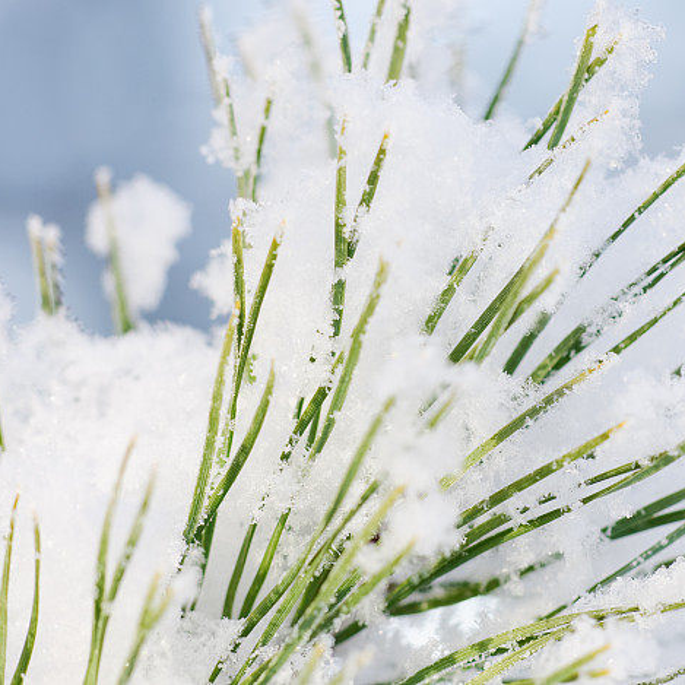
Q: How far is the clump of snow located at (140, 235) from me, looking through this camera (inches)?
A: About 4.5 inches from the camera.
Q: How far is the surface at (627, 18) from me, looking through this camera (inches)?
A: About 2.7 inches from the camera.
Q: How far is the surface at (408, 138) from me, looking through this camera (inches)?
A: About 2.6 inches from the camera.
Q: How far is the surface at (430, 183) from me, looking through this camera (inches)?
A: About 2.6 inches from the camera.
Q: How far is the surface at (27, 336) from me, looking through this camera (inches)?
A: About 3.1 inches from the camera.
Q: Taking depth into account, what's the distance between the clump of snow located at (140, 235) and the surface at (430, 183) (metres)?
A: My estimate is 0.059 metres.
